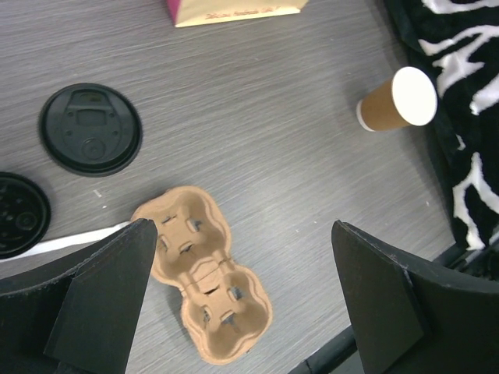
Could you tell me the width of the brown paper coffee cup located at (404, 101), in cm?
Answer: Something like 7.6 centimeters.
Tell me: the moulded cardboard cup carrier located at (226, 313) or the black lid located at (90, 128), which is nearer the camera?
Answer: Closer: the black lid
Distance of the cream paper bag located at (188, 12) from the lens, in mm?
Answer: Its depth is about 400 millimeters.
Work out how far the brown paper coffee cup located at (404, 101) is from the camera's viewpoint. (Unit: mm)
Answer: 442 millimeters, roughly.
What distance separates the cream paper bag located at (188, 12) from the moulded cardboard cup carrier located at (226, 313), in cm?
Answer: That's roughly 40.2 centimeters.
